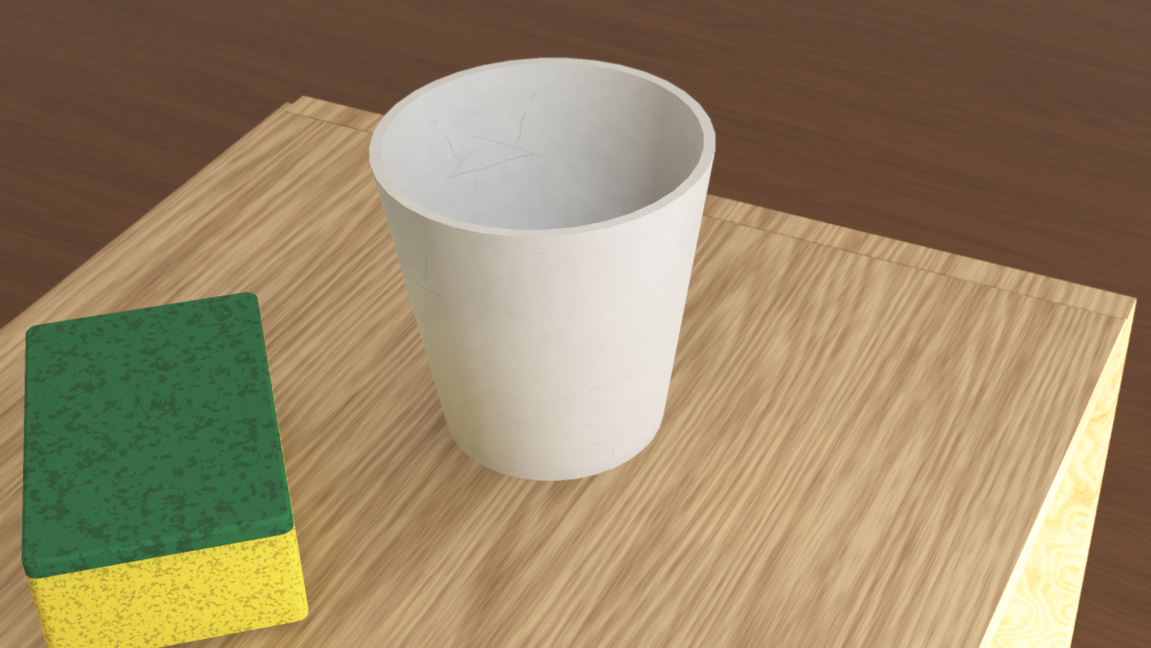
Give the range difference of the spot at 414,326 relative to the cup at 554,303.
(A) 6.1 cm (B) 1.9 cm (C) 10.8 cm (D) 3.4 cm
(C)
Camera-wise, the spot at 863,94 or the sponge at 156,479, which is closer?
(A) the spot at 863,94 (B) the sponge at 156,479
(B)
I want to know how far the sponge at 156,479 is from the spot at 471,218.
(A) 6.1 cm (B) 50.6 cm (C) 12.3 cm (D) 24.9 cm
(C)
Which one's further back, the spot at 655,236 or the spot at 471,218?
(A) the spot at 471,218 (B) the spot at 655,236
(A)
